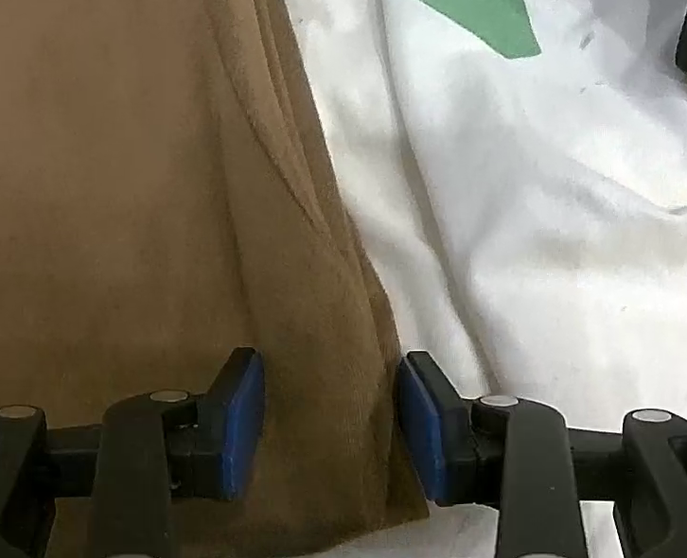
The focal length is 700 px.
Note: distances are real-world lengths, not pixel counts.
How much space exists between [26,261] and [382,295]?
0.094m

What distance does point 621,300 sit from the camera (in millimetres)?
157

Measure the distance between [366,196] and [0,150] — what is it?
109 millimetres

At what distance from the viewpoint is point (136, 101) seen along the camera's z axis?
0.600ft

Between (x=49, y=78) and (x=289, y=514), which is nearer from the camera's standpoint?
(x=289, y=514)

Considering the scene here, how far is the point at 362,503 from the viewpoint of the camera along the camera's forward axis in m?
0.132

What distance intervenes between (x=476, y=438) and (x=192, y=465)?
1.64 inches

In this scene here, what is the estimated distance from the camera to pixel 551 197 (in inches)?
6.23

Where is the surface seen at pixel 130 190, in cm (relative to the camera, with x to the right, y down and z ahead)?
(-5.5, -2.2, 17.4)

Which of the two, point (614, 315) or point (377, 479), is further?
point (614, 315)

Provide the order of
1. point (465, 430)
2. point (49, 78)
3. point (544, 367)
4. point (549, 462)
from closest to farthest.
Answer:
point (549, 462) < point (465, 430) < point (544, 367) < point (49, 78)

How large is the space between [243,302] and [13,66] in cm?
11.8

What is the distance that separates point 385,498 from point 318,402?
24 millimetres

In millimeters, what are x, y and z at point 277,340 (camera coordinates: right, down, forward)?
(-13, 13, 144)

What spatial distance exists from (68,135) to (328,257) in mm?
92

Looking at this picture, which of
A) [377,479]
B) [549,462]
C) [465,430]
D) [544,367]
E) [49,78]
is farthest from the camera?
[49,78]

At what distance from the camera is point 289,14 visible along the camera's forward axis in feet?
0.672

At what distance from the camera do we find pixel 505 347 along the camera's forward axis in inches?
6.23

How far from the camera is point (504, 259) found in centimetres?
16.1

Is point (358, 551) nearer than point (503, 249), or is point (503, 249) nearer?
point (358, 551)

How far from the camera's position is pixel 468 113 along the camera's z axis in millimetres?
179

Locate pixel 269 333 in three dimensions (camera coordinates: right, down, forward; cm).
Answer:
(-1.5, 1.1, 14.5)

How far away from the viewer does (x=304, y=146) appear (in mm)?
163
